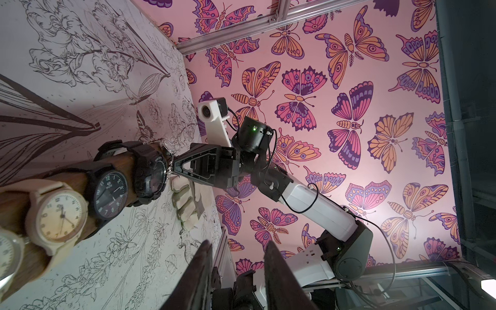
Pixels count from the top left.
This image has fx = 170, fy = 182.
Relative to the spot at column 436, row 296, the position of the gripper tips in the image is higher.
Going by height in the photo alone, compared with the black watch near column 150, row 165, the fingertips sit lower.
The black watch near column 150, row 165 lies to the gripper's left.
